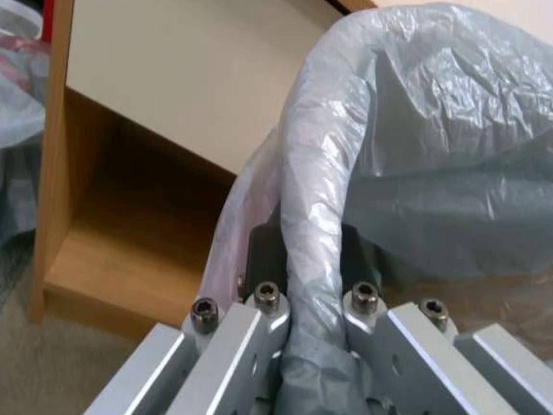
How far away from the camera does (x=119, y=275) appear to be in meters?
0.420

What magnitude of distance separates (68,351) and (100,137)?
22.2cm

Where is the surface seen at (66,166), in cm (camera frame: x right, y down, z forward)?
(-22.4, -3.3, 32.5)

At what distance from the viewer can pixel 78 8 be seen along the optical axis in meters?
0.229

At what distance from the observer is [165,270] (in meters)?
0.464

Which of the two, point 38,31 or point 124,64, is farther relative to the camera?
point 38,31

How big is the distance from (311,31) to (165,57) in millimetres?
120

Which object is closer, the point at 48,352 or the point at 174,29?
the point at 174,29

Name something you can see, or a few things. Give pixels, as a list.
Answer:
- bag (449, 142)

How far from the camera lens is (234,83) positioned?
0.883 feet

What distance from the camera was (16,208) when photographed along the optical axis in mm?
407

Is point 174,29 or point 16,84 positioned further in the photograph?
point 16,84

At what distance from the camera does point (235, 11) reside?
0.242m

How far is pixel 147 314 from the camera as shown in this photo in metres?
0.411

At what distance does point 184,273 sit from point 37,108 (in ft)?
0.907

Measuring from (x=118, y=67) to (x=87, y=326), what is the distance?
0.298 metres

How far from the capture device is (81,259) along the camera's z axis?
0.404 m

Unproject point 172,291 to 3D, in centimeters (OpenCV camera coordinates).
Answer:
(-15.3, 9.3, 45.2)
